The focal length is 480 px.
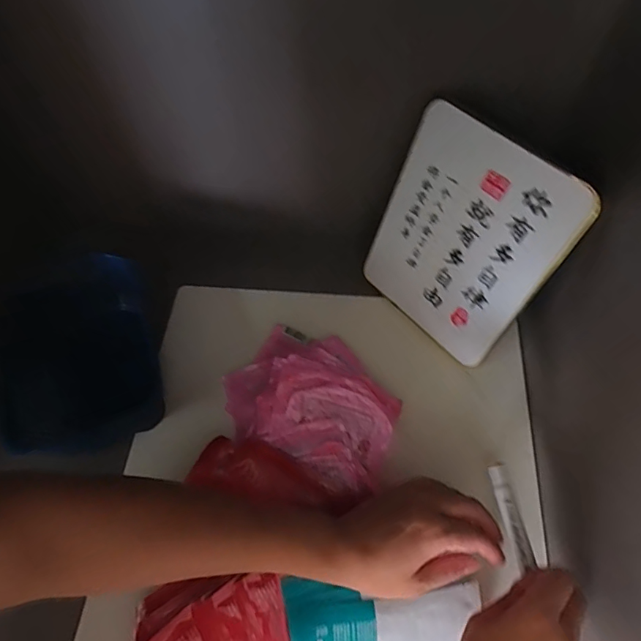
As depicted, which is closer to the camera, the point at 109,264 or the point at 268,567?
the point at 268,567

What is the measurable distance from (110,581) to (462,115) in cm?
48.7

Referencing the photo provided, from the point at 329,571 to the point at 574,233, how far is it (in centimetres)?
35.0

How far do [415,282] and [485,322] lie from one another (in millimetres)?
96

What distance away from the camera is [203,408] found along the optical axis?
1.854 ft

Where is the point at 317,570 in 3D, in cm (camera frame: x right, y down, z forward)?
(-0.3, 19.2, 36.7)

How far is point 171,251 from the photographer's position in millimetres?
756

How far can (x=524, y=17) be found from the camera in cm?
41.8

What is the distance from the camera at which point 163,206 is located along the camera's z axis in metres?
0.632

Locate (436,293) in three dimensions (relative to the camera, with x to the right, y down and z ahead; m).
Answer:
(0.136, -0.032, 0.559)

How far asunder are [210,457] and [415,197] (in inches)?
13.91

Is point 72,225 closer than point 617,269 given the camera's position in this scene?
No

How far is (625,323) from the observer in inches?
15.67

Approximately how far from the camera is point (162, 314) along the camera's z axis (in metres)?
0.658

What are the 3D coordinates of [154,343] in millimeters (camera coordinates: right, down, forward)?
(-234, 32, 671)

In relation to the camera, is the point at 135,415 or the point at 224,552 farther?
the point at 135,415

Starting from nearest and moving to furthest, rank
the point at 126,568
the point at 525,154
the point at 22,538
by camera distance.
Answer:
the point at 22,538
the point at 126,568
the point at 525,154

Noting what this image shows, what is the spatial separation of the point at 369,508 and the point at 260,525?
9.8 centimetres

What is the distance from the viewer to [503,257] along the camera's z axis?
48.1cm

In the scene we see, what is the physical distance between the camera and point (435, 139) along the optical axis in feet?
1.583

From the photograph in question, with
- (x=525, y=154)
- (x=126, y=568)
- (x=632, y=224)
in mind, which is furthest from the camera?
(x=525, y=154)

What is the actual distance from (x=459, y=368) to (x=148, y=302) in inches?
16.15

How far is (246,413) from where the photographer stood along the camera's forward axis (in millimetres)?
535
